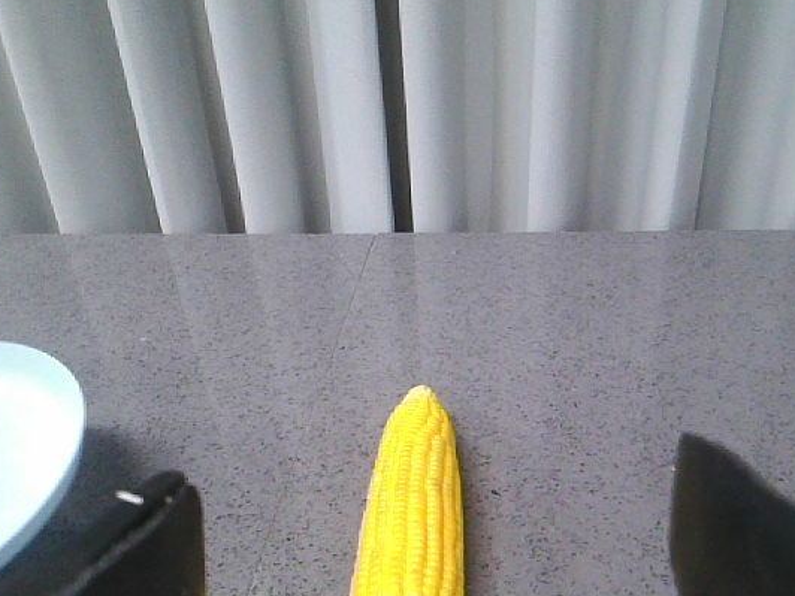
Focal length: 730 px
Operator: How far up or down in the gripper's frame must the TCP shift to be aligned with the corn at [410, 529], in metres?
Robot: 0.140 metres down
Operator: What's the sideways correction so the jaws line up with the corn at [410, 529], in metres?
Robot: 0.012 metres left
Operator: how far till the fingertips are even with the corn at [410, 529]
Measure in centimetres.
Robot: 18.6 centimetres
